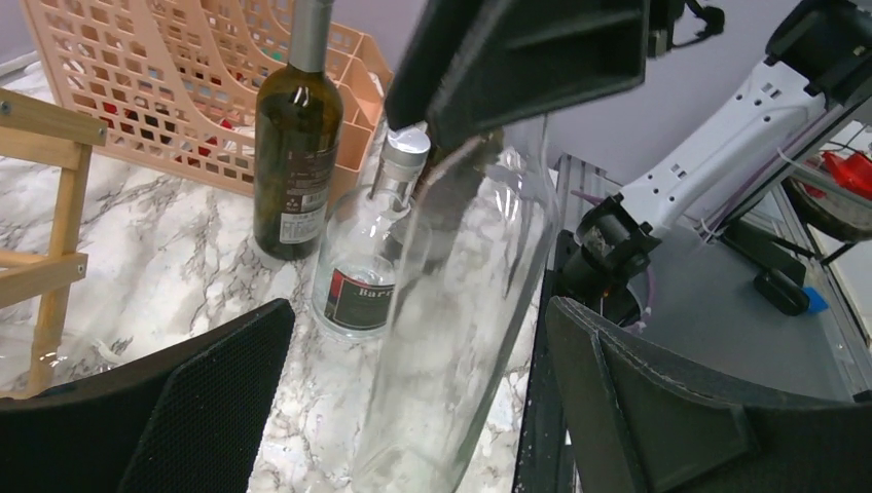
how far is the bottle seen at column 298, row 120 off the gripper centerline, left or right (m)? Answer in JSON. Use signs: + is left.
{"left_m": 0.107}

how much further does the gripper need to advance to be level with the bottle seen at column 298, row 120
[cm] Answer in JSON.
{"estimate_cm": 23.7}

